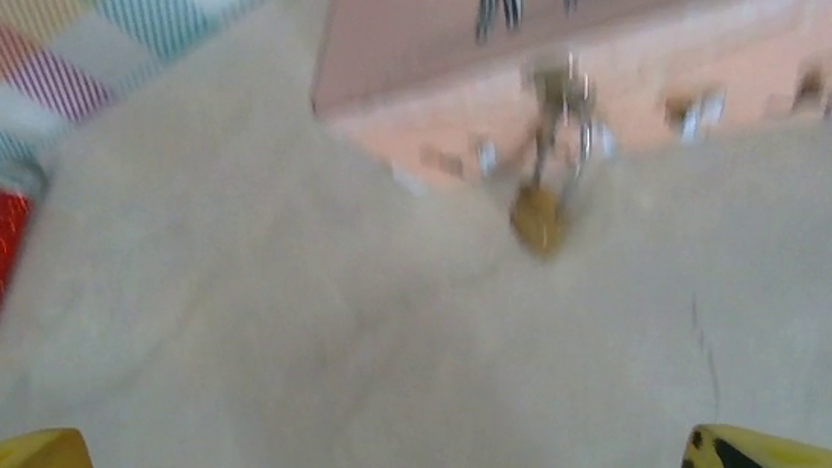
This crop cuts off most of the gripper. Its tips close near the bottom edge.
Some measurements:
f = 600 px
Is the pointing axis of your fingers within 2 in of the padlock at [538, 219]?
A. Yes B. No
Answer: B
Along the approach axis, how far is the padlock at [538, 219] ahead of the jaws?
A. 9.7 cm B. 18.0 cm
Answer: B
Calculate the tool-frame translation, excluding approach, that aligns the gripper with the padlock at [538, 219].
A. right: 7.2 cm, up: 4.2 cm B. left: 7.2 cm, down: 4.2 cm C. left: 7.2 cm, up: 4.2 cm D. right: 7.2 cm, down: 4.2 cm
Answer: D
